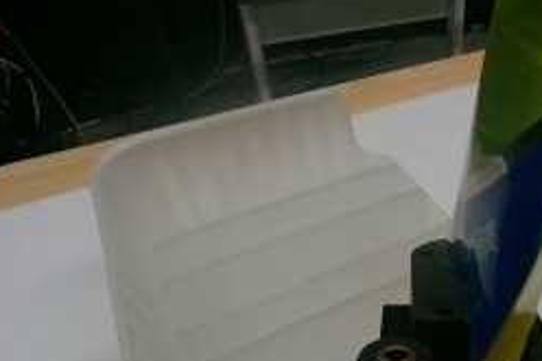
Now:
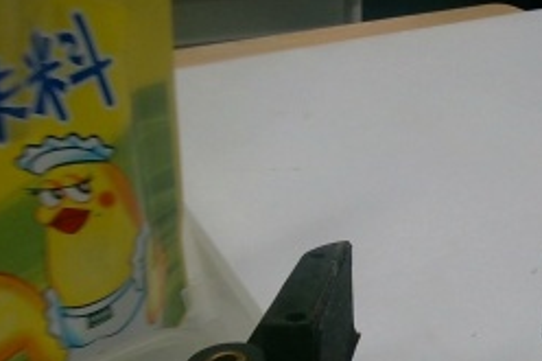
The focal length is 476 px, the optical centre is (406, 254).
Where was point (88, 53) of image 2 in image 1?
moved
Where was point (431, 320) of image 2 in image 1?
out of view
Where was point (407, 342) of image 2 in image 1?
out of view
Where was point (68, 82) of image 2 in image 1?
moved
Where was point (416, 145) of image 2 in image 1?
out of view
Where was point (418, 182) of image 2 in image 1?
out of view
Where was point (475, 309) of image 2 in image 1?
out of view
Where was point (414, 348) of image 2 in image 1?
out of view
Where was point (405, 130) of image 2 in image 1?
out of view
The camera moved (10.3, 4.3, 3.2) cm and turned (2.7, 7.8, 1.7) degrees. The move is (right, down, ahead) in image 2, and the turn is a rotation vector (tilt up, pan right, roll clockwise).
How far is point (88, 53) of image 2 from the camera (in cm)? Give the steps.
Match in image 1: it moved, so can't triangulate
Estimated depth ≈ 10.3 cm
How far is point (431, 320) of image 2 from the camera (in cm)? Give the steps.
Match in image 1: out of view, so can't triangulate
Estimated depth ≈ 21.2 cm
